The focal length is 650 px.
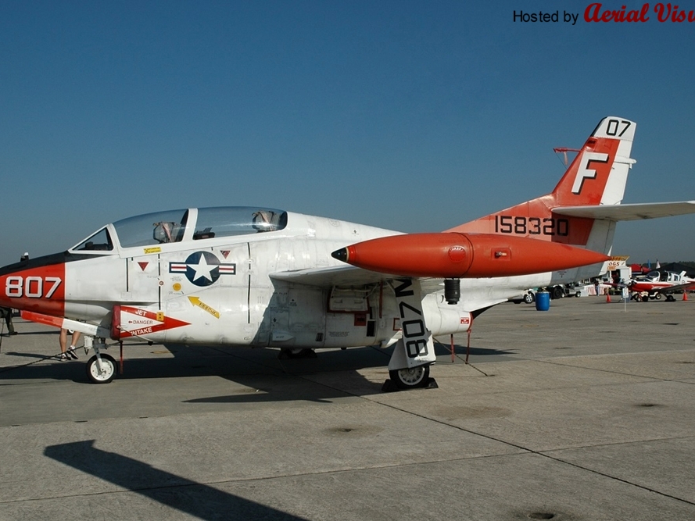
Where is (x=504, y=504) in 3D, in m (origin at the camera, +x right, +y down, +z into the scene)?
(1.05, 1.63, 4.37)

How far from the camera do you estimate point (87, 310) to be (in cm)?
935

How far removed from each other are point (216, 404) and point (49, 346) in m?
11.0

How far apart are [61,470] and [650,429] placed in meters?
5.48

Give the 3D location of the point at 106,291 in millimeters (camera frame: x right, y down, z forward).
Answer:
(-3415, 444, 9231)

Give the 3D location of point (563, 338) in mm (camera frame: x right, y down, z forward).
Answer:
(5525, 2003, 16762)

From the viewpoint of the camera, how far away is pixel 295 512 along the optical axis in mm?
4247

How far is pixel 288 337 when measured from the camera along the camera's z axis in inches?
378

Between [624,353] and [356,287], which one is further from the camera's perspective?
[624,353]

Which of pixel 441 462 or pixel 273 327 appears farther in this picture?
pixel 273 327

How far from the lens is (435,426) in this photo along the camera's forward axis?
6808 millimetres

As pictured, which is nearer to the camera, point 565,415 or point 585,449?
point 585,449

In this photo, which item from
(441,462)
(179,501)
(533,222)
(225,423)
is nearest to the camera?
(179,501)

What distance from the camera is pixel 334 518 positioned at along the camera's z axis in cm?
413

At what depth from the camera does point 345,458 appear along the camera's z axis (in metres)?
5.59

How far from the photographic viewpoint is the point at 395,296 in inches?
376

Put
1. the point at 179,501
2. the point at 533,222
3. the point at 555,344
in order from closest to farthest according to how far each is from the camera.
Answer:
the point at 179,501
the point at 533,222
the point at 555,344

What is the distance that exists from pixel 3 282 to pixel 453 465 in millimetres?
6881

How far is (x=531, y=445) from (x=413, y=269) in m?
2.25

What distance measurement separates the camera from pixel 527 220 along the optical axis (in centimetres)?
1186

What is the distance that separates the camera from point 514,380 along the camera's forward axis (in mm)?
9958

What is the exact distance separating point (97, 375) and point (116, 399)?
4.88 feet

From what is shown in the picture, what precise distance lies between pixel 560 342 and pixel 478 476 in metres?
11.5
